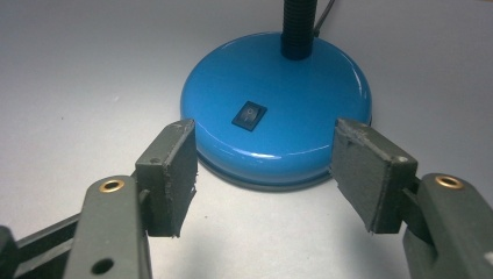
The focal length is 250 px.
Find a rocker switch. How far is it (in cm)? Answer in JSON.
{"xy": [249, 114], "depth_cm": 16.4}
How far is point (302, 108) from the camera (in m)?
0.167
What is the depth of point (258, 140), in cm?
15.6
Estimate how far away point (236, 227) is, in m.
0.151
